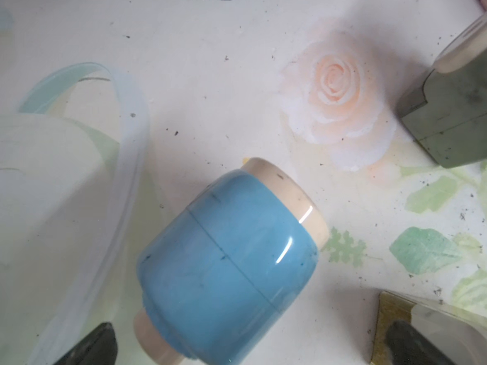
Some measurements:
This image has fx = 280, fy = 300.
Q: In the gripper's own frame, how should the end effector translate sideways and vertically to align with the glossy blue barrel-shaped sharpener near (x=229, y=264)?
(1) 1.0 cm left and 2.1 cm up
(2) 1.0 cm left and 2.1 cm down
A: (1) 1.0 cm left and 2.1 cm up
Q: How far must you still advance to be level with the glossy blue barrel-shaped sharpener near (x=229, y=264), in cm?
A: 1.2 cm.
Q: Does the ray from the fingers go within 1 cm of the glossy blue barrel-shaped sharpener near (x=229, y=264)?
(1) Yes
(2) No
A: (2) No
